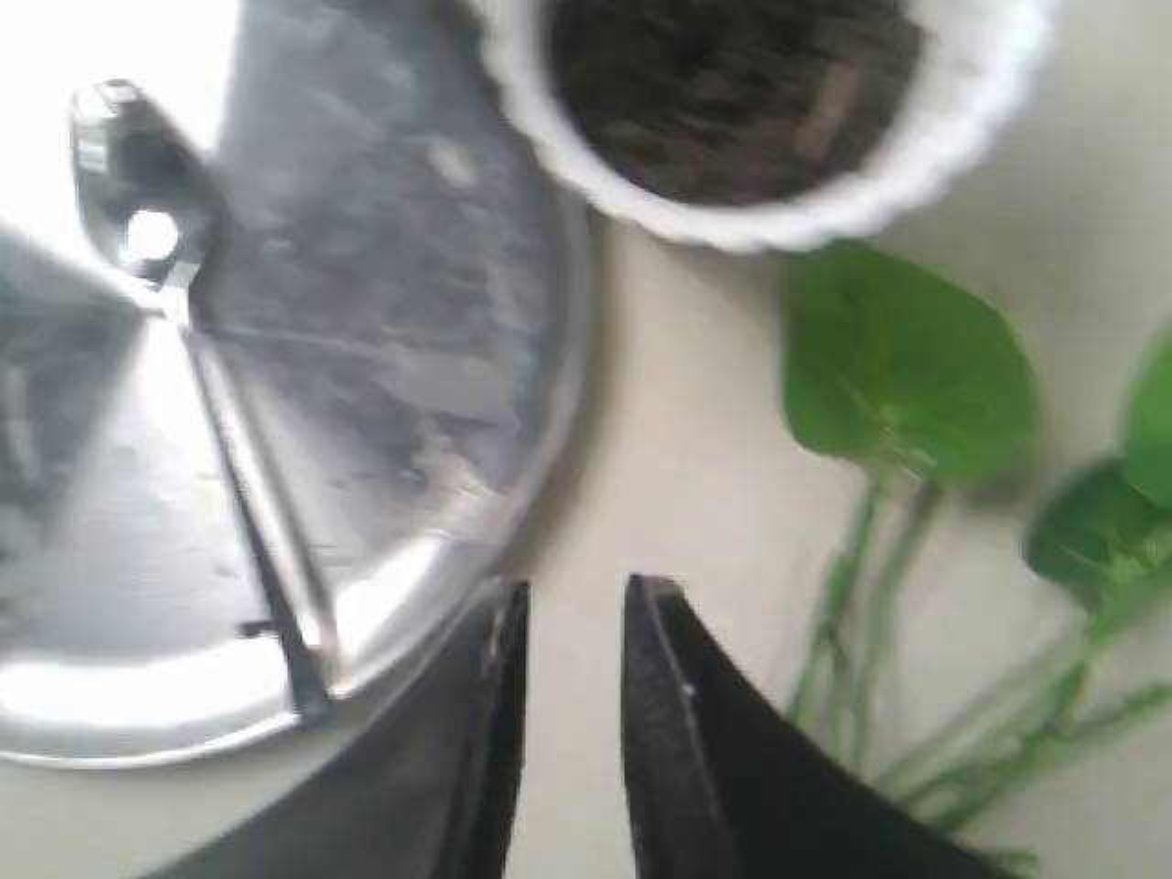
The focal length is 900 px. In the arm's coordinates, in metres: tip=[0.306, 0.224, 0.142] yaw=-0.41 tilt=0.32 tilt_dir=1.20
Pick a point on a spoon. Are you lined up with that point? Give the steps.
Spoon: at (193, 350)
Spot straight below the gripper: (578, 481)
Error right in the image ~ -0.119 m
Error up in the image ~ 0.038 m
Image right, in the arm's axes = (cos(yaw), sin(yaw)) = (cos(-0.41), sin(-0.41)) = (0.917, -0.399)
Image up, in the arm's axes = (-sin(yaw), cos(yaw)) = (0.399, 0.917)
Move = error right * image right + error up * image up = -0.119 * (0.917, -0.399) + 0.038 * (0.399, 0.917) = (-0.094, 0.082) m
Goal = tip + move = (0.306, 0.224) + (-0.094, 0.082) = (0.212, 0.306) m
Length of the move = sqrt((-0.094)**2 + 0.082**2) = 0.125 m
Lined up (within 0.02 m)? 0.125 >= 0.02, so no
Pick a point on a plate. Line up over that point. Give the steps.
Plate: at (405, 275)
Spot straight below the gripper: (578, 481)
Error right in the image ~ -0.055 m
Error up in the image ~ 0.063 m
Image right, in the arm's axes = (cos(yaw), sin(yaw)) = (cos(-0.41), sin(-0.41)) = (0.917, -0.399)
Image up, in the arm's axes = (-sin(yaw), cos(yaw)) = (0.399, 0.917)
Move = error right * image right + error up * image up = -0.055 * (0.917, -0.399) + 0.063 * (0.399, 0.917) = (-0.025, 0.080) m
Goal = tip + move = (0.306, 0.224) + (-0.025, 0.080) = (0.281, 0.304) m
Length of the move = sqrt((-0.025)**2 + 0.080**2) = 0.084 m
Lined up to begin with (within 0.02 m)? 0.084 >= 0.02, so no
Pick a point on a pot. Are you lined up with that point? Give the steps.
Pot: at (971, 110)
Spot straight below the gripper: (578, 481)
Error right in the image ~ 0.086 m
Error up in the image ~ 0.096 m
Image right, in the arm's axes = (cos(yaw), sin(yaw)) = (cos(-0.41), sin(-0.41)) = (0.917, -0.399)
Image up, in the arm's axes = (-sin(yaw), cos(yaw)) = (0.399, 0.917)
Move = error right * image right + error up * image up = 0.086 * (0.917, -0.399) + 0.096 * (0.399, 0.917) = (0.117, 0.054) m
Goal = tip + move = (0.306, 0.224) + (0.117, 0.054) = (0.423, 0.278) m
Length of the move = sqrt(0.117**2 + 0.054**2) = 0.129 m
Lined up (within 0.02 m)? 0.129 >= 0.02, so no
